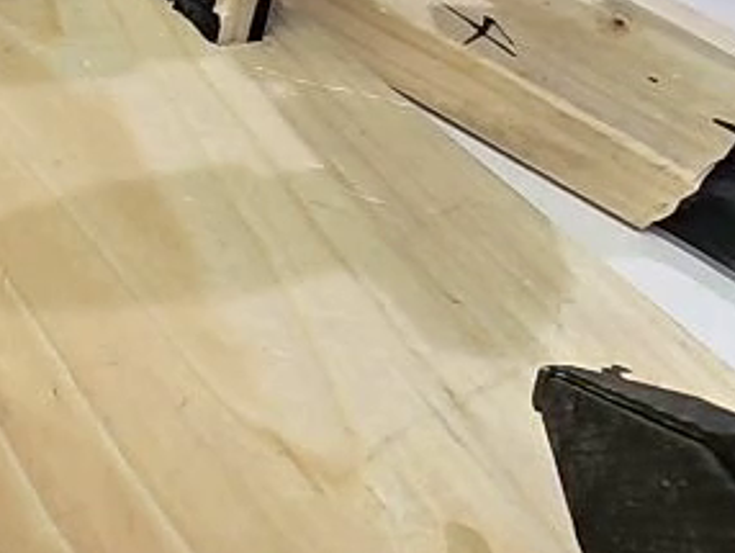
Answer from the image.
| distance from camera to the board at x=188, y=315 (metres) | 0.116 |
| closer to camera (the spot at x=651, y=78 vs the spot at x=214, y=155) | spot at x=214, y=155 |
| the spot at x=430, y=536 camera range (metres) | 0.106 |
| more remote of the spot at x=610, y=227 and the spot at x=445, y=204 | spot at x=610, y=227 |
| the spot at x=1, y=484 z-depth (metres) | 0.089 |
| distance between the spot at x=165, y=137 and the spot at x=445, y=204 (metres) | 0.055 |
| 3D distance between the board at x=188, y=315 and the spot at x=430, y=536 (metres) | 0.047 |
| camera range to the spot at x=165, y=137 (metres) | 0.140 |
